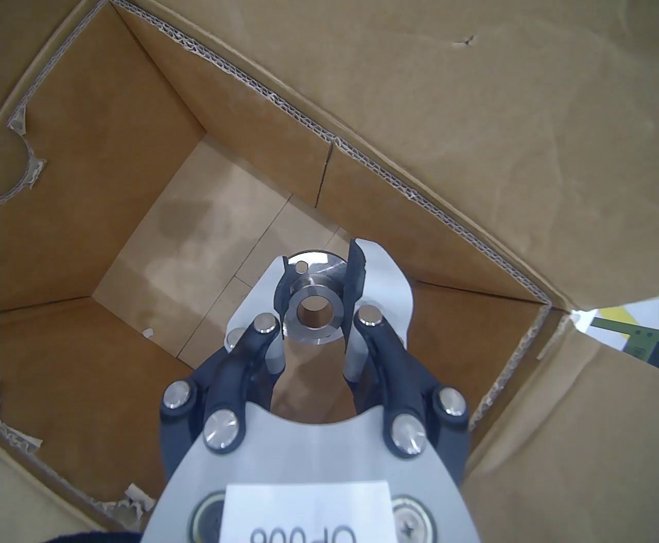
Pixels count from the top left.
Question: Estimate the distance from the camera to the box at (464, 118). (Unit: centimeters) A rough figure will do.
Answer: 8 cm from the camera.

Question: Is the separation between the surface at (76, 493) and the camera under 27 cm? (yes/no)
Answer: yes

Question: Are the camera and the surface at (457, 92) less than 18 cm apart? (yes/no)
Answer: yes

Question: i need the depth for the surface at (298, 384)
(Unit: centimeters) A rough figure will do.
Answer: The surface at (298, 384) sits about 28 cm away.

